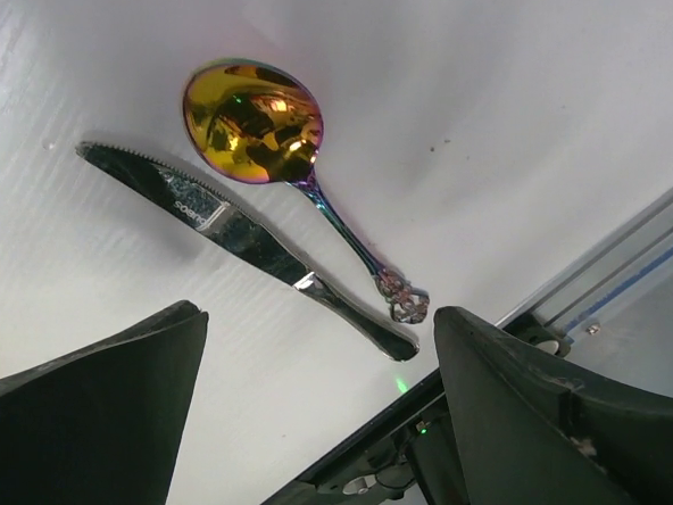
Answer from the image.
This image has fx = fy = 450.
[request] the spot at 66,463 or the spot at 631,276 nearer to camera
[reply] spot at 66,463
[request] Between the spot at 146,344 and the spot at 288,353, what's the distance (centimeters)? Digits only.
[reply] 12
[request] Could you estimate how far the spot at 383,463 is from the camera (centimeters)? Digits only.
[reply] 35
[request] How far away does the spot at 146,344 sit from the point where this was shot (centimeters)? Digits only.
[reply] 10
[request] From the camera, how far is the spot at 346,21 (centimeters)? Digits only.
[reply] 12
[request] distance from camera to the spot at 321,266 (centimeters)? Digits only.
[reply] 18
